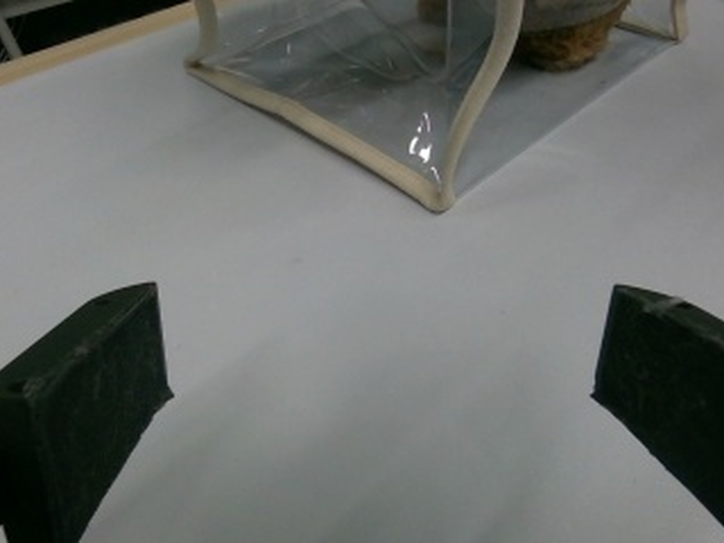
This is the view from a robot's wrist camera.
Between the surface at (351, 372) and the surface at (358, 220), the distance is 76 millimetres.
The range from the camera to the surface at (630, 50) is 324 millimetres.
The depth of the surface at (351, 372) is 167 millimetres.
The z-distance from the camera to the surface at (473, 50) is 326 millimetres.
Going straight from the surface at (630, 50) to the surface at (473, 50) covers 99 millimetres.
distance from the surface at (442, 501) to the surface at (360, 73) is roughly 254 millimetres
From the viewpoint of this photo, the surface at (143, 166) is 245 millimetres away.
